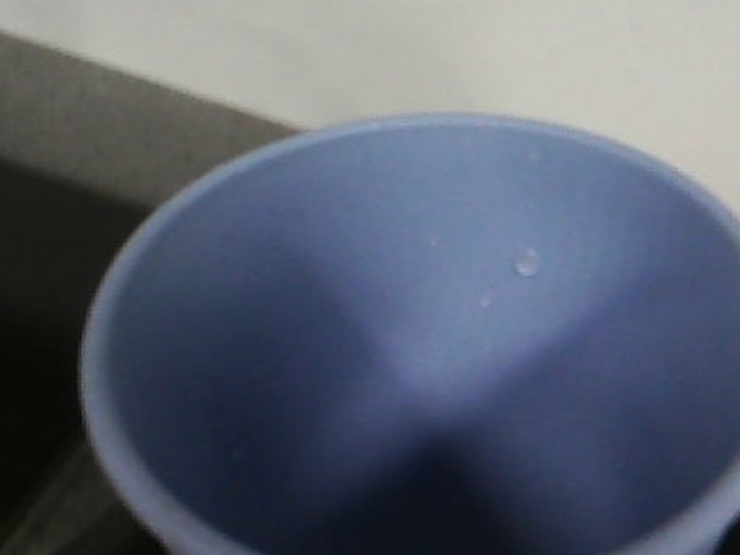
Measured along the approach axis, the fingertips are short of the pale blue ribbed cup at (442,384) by 2.4 cm.
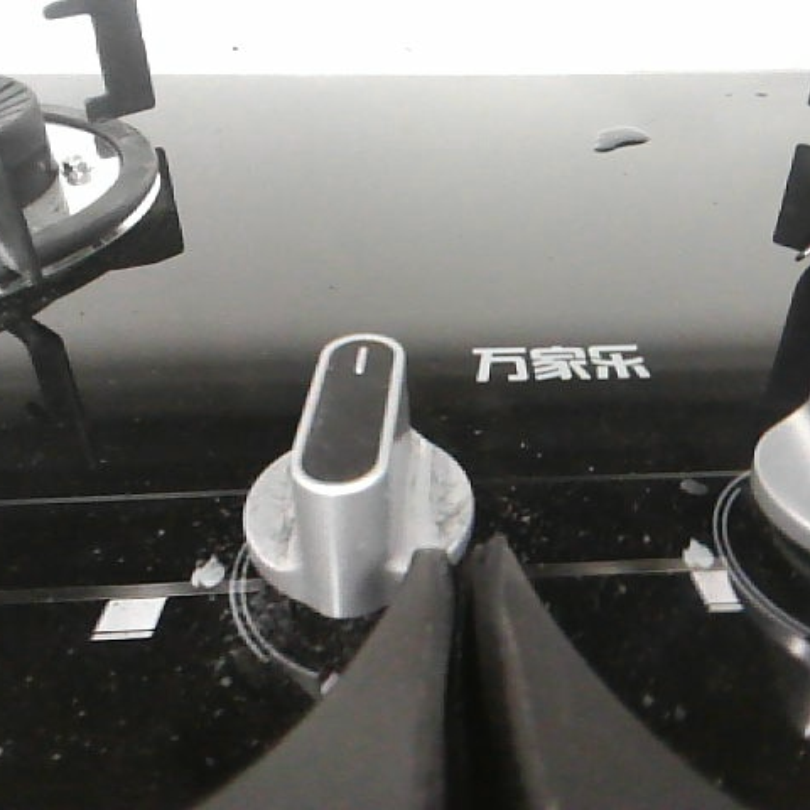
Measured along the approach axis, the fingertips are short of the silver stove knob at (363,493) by 1.7 cm.
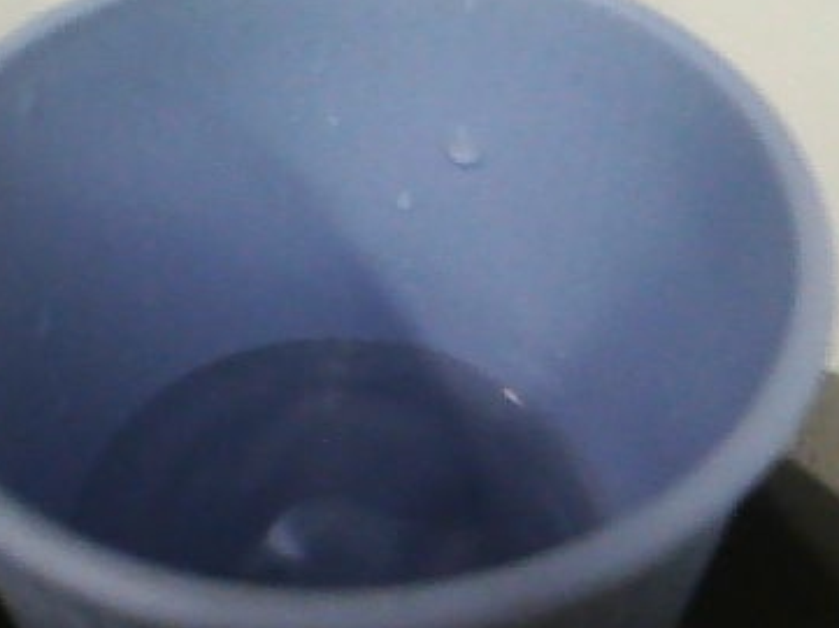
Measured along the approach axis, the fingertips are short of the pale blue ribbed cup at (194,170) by 2.1 cm.
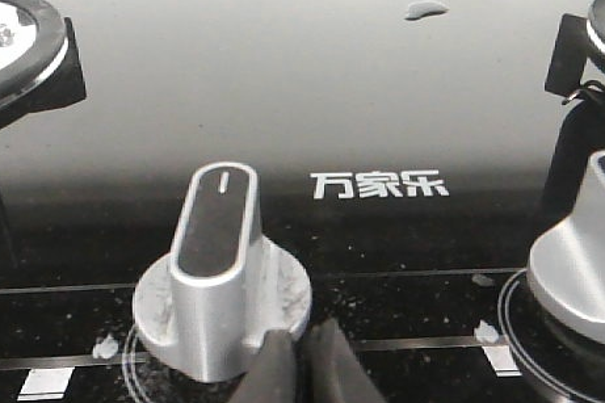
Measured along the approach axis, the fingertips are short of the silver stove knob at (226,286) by 1.8 cm.
